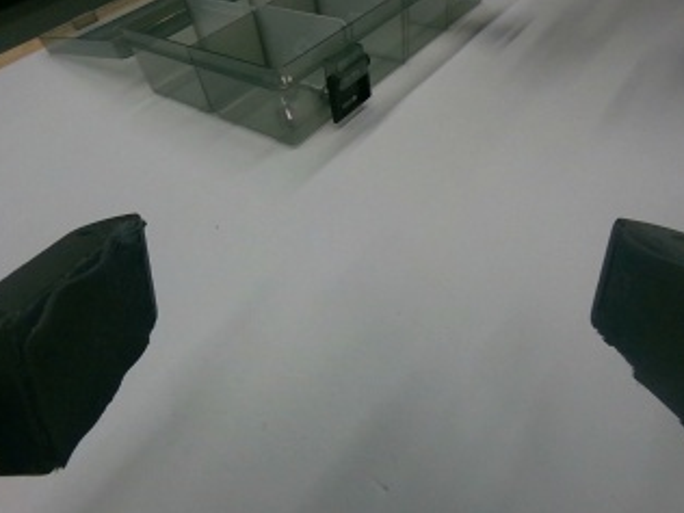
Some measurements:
* **lens-to-point at [340, 310] distance (inches):** 6.4
* **lens-to-point at [446, 475] distance (inches):** 4.9
* **lens-to-point at [241, 308] distance (inches):** 6.7
